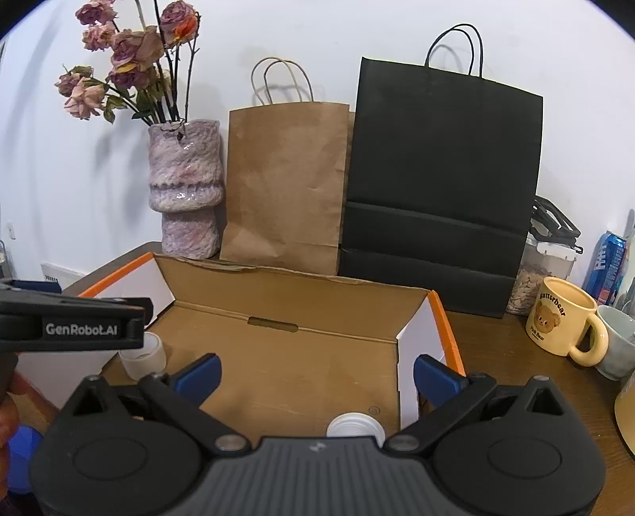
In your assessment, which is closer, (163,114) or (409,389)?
(409,389)

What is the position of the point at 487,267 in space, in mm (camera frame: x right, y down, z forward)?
(226, -26, 352)

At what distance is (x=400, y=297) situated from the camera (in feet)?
0.94

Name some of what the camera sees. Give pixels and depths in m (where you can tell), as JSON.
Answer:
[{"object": "yellow bear mug", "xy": [563, 322], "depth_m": 0.276}, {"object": "jar", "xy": [544, 273], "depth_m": 0.341}, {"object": "blue can", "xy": [609, 266]}, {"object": "grey cup", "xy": [619, 341]}]

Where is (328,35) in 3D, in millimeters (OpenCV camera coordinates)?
(14, -412, 353)

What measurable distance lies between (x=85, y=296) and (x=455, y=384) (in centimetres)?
30.0

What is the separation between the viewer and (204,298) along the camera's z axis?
334 mm

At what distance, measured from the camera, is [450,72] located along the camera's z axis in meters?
0.27

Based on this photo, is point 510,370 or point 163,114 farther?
point 163,114

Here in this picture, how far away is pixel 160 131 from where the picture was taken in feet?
1.17

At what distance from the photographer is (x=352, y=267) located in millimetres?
399

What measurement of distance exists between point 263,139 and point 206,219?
0.16m

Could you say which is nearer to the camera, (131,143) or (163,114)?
(163,114)

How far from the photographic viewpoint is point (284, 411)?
22.2 centimetres

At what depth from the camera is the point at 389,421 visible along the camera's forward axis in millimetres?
215

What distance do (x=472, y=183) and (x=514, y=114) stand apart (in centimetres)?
11.7

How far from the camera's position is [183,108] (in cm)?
42.4

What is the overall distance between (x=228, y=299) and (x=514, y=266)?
0.37 m
